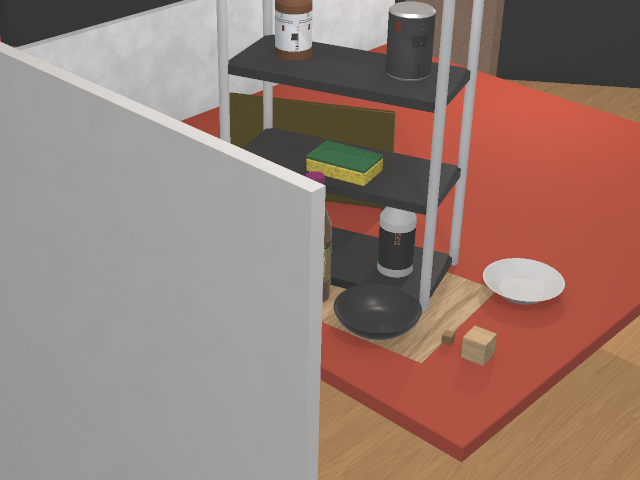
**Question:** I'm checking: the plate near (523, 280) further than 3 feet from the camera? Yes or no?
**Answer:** yes

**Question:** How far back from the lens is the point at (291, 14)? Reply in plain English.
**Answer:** The point at (291, 14) sits about 5.7 feet away.

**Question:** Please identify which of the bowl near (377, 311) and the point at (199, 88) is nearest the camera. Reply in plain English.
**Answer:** The bowl near (377, 311).

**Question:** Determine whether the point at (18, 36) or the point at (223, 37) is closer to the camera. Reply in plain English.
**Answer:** It's the point at (223, 37).

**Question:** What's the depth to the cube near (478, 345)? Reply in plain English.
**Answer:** Its depth is about 5.5 feet.

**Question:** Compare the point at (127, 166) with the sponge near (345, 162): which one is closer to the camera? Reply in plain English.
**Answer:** That's the point at (127, 166).

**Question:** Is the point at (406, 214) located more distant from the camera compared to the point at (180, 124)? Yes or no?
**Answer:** yes

